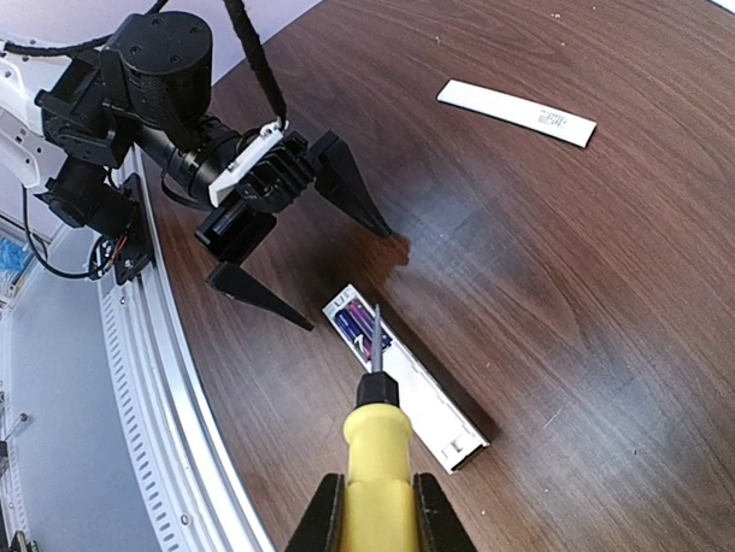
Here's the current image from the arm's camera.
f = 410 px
> Tell me which of the surface at 558,42 and the surface at 583,329 sits nearer to the lens.
the surface at 583,329
> Who is nearer to the camera, the surface at 560,380 or the surface at 557,189?
the surface at 560,380
> Tell me the distance between the surface at 557,189 and the surface at 560,380. A rough figure will do. Write numbers in words.
fourteen centimetres
> So how far away from us is the surface at 231,265 in this picture? A rough figure will do. Write numbers in words.
twenty-five centimetres
> distance camera the surface at 542,317
A rough figure will do. Write numbers in words.
twenty-six centimetres
> Distance between the surface at 231,265 and the surface at 190,523 please
A rough figure will do. Write numbers in words.
twenty-four centimetres
